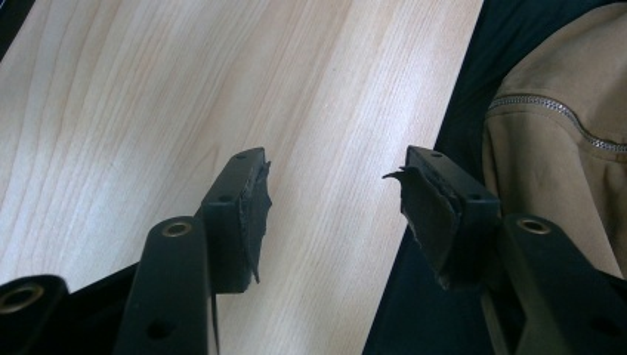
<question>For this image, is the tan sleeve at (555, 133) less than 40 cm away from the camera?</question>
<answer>yes</answer>
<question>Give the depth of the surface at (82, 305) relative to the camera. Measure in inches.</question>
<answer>2.5 in</answer>
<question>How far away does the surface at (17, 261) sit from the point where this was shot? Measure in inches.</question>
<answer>6.7 in</answer>
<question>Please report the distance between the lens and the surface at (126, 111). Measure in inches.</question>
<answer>7.1 in</answer>
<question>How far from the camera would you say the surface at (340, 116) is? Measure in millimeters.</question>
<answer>198 mm</answer>
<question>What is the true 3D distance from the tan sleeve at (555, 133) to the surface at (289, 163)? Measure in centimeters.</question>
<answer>19.8 cm</answer>
